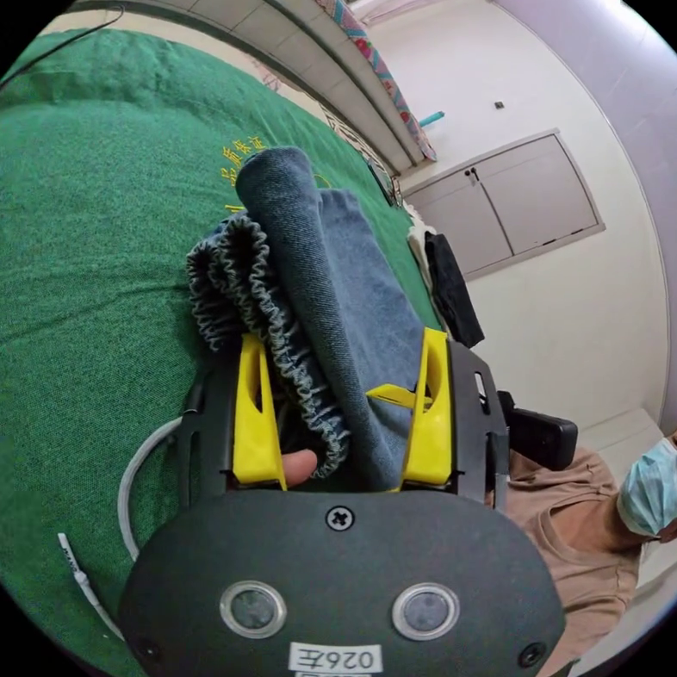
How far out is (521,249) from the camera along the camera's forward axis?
1.947 m

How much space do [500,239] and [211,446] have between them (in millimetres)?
2777

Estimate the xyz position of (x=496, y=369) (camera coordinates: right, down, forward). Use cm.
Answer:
(161.2, 32.8, 215.7)

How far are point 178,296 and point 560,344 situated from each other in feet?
9.249

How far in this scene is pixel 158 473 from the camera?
10.1 centimetres

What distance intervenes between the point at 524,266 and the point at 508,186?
83.6 centimetres

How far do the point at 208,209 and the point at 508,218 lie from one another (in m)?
2.734

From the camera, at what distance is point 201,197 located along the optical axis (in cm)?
17.4

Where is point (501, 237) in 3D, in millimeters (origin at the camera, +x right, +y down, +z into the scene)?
(1656, -1027, 2004)

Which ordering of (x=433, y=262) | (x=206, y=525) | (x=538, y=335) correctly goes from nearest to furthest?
(x=206, y=525) < (x=433, y=262) < (x=538, y=335)

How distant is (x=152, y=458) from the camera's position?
3.97 inches

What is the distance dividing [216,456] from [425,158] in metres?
2.846

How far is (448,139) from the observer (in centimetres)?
181.4

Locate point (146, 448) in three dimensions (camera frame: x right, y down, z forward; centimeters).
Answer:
(-10.0, 5.7, 9.6)

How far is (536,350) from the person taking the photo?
75.71 inches

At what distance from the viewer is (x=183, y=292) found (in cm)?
14.5

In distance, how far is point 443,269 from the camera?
2.696 feet

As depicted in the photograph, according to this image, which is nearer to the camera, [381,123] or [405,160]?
[381,123]

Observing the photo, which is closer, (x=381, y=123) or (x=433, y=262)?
(x=433, y=262)

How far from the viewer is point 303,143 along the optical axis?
366 mm

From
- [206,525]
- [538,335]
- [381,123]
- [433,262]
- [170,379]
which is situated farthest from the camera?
[538,335]
